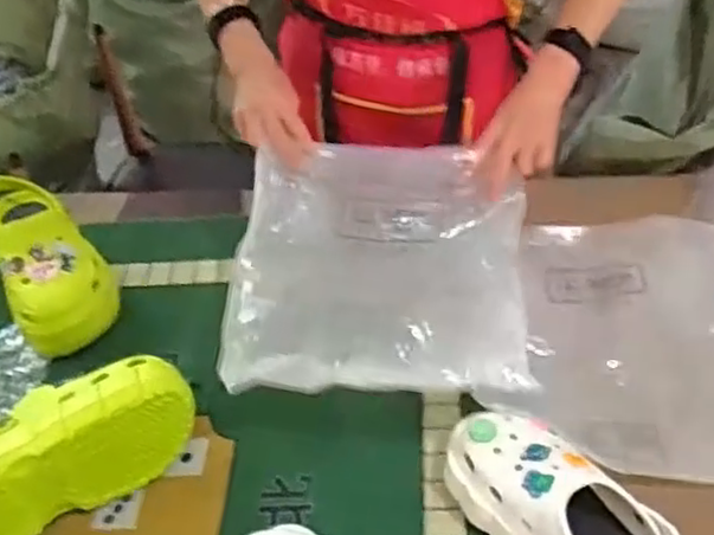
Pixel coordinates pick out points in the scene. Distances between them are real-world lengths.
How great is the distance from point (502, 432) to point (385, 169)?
0.33 meters

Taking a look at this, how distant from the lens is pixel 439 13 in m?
0.90

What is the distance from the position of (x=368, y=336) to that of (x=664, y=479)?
0.34m

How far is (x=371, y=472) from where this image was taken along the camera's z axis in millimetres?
798

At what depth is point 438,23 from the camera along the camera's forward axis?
0.91 metres

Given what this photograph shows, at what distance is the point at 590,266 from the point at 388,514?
1.280 ft

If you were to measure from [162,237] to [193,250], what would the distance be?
0.04 meters

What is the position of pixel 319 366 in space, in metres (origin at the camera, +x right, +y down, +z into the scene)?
(-0.035, 0.093, 0.748)

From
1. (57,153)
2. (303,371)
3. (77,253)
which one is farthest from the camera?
(57,153)

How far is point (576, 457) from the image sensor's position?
690 millimetres

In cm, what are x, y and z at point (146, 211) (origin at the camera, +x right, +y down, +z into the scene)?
(-28.9, -7.7, 113.3)

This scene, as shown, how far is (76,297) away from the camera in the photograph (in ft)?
3.08

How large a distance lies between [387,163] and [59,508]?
0.48 meters

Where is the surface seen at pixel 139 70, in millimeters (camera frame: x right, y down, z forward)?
(-506, -461, 1932)

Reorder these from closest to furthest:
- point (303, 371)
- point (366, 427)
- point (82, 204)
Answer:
point (303, 371) < point (366, 427) < point (82, 204)

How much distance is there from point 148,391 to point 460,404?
1.011ft

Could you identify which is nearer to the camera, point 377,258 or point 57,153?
point 377,258

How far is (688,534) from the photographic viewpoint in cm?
80.7

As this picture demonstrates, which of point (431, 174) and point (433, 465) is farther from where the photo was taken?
point (431, 174)

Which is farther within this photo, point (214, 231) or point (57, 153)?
point (57, 153)

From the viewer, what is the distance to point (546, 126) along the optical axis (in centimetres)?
86.1

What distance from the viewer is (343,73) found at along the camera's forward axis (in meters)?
0.98

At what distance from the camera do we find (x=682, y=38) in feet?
3.91
